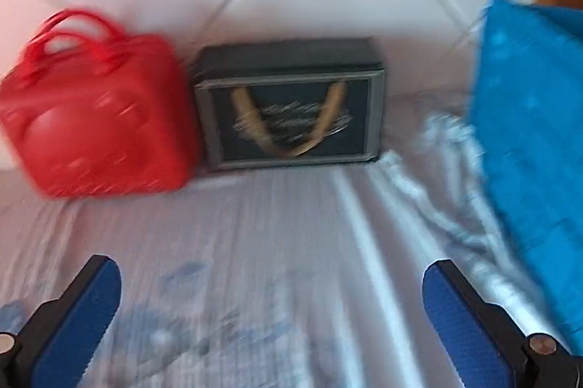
(1) The black gift box seen at x=289, y=102 is the destination. Which way should the red handbag be pushed: left or right?
A) left
B) right
Solution: B)
(2) Is the black gift box seen at x=289, y=102 too wide to grasp if the fingers open to 10 cm?
A) Yes
B) No
Solution: A)
